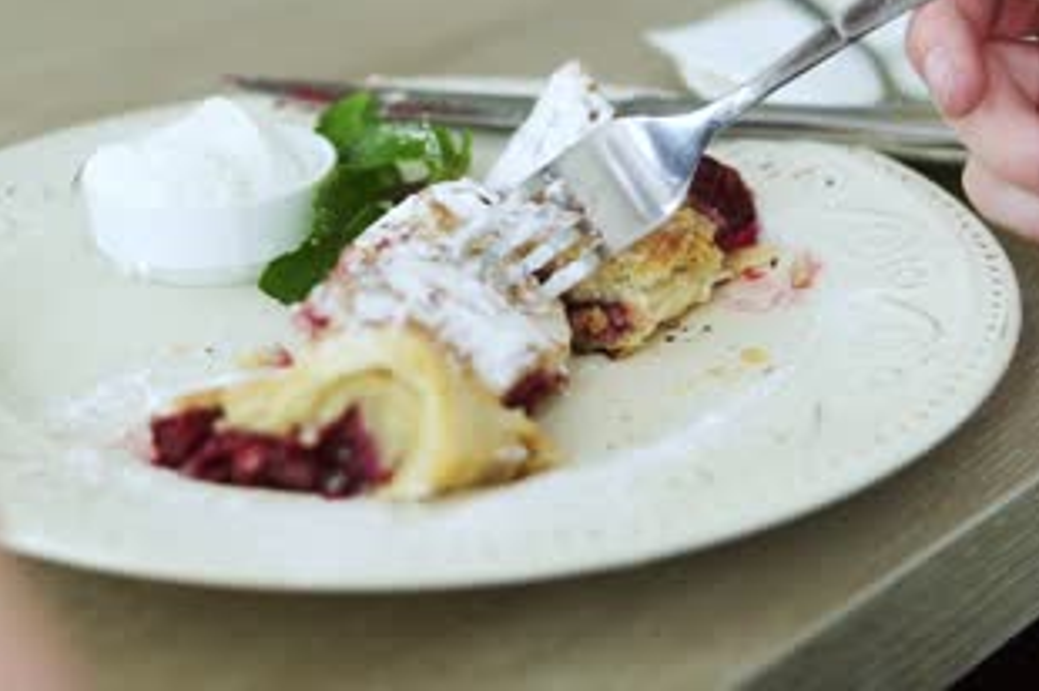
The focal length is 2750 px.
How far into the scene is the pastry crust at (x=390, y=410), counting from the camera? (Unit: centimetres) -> 56 cm
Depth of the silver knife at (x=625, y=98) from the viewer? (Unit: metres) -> 0.73 m
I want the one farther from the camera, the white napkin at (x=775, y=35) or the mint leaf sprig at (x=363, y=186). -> the white napkin
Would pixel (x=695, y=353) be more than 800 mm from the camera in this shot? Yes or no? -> no
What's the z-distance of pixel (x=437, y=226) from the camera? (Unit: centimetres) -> 61 cm
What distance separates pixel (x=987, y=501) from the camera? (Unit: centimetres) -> 57 cm
